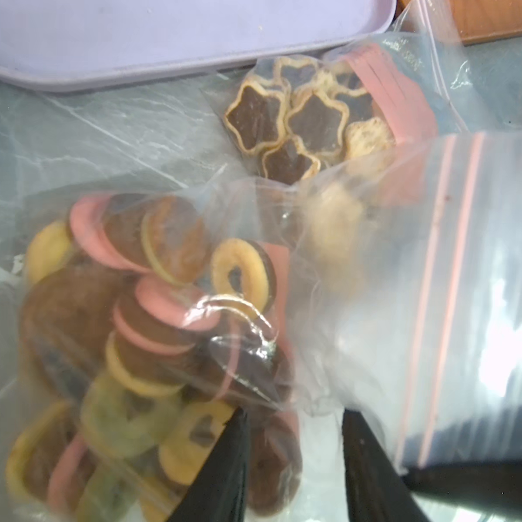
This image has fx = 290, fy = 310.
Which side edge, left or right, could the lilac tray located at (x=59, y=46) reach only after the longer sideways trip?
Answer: right
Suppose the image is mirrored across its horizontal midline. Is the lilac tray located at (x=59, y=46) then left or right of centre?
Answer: left
